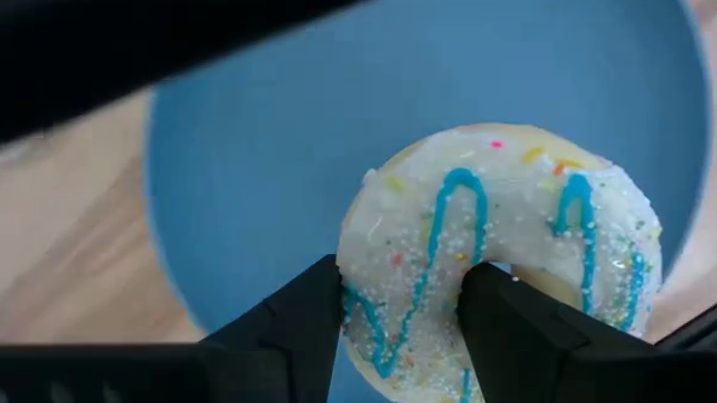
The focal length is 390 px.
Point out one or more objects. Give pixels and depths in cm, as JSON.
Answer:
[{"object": "blue plate", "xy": [279, 127], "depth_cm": 14.9}, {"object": "white-iced donut", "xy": [508, 225], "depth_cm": 8.7}]

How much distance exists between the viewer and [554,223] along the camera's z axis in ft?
0.28

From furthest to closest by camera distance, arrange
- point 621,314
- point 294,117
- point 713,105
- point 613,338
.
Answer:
point 713,105, point 294,117, point 621,314, point 613,338

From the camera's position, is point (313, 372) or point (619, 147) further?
point (619, 147)

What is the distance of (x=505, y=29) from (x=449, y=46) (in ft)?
0.07

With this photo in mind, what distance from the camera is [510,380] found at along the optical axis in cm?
7.2

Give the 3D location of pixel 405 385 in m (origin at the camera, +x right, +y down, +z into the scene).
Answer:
(0.012, 0.048, 0.101)

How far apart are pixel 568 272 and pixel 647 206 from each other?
0.081 ft

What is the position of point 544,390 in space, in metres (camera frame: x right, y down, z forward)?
(0.030, 0.030, 0.061)

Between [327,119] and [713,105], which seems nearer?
[327,119]

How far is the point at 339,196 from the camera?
6.38 inches

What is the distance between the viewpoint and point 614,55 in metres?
0.14

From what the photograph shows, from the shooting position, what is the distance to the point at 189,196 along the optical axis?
0.14 meters

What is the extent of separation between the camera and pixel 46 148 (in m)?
0.15

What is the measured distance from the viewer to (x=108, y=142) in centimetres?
15.4

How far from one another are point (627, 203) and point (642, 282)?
1.9cm

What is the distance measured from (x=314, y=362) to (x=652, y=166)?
160 millimetres

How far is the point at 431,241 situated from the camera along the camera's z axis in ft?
0.29
